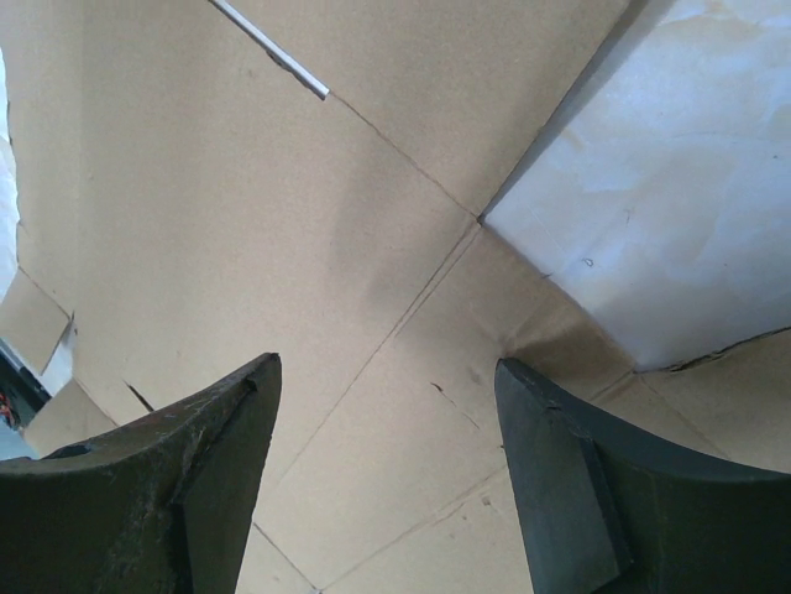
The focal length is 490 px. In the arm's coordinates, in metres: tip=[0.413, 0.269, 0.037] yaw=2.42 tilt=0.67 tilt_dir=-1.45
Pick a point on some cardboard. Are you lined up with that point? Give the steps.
Cardboard: pixel (33, 322)
Spot straight below the gripper: (416, 336)
Gap right in the picture: about -0.343 m
Gap up in the picture: about -0.096 m (measured parallel to the ground, though from here the point appears above the landing spot)
Picture right, in the arm's axes = (cos(yaw), sin(yaw)) = (cos(2.42), sin(2.42)) = (-0.751, 0.661)
Picture up, in the arm's axes = (-sin(yaw), cos(yaw)) = (-0.661, -0.751)
Move = gap right * picture right + gap up * picture up = -0.343 * (-0.751, 0.661) + (-0.096) * (-0.661, -0.751) = (0.321, -0.155) m
Target = tip + move = (0.413, 0.269) + (0.321, -0.155) = (0.734, 0.114) m
Length of the move = sqrt(0.321^2 + (-0.155)^2) = 0.356 m
Lined up (within 0.02 m)? 0.356 >= 0.02, so no
